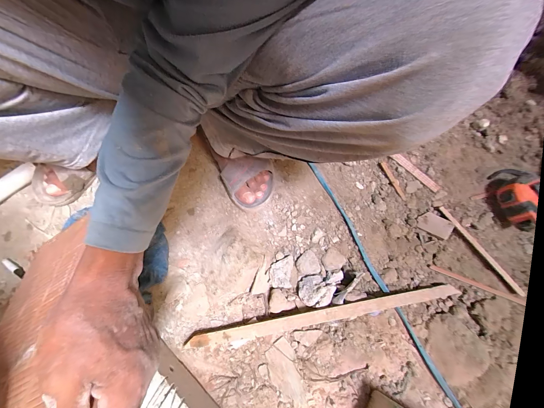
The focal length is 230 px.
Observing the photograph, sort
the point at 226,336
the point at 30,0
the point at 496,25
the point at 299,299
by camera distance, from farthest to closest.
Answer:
1. the point at 299,299
2. the point at 226,336
3. the point at 30,0
4. the point at 496,25

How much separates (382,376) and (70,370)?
16.59 inches

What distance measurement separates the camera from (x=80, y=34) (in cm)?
25.8

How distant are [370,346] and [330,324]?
75 mm

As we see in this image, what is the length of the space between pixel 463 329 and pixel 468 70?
429mm

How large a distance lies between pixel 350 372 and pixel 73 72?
1.898ft

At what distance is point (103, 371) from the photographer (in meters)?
0.162

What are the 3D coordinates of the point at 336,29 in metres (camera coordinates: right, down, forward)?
(0.040, -0.108, 0.146)

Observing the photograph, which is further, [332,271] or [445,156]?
[445,156]

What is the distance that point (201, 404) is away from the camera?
1.149 feet

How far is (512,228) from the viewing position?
17.20 inches

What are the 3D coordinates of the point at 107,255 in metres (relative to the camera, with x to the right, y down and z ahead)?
(-0.133, 0.041, 0.190)

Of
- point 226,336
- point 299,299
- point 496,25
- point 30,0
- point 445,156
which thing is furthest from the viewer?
point 445,156

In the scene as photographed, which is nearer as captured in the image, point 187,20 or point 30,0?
point 187,20

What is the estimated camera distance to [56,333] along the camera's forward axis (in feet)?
0.532

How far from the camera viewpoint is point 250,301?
41.0cm

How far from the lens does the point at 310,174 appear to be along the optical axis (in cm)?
48.5

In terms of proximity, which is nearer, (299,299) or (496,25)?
(496,25)

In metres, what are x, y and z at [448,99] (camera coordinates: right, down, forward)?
(0.106, -0.063, 0.142)

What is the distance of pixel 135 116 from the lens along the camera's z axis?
221mm

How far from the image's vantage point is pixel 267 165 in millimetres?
459

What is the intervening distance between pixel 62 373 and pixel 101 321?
3.3cm

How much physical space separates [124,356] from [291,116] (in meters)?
0.234
